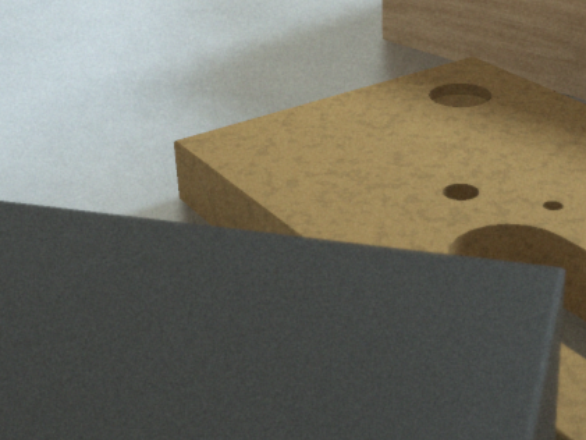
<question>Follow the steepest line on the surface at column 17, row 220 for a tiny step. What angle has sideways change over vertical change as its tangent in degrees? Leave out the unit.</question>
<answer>90</answer>
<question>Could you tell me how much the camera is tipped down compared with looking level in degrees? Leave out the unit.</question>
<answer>29</answer>
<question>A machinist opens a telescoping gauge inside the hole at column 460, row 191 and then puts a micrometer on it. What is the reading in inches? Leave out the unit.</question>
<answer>0.4</answer>
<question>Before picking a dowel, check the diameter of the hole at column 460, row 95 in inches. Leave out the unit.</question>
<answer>0.7</answer>
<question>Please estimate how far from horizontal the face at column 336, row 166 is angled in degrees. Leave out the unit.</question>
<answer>0</answer>
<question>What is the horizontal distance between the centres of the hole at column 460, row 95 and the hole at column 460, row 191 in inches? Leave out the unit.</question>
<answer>2.4</answer>
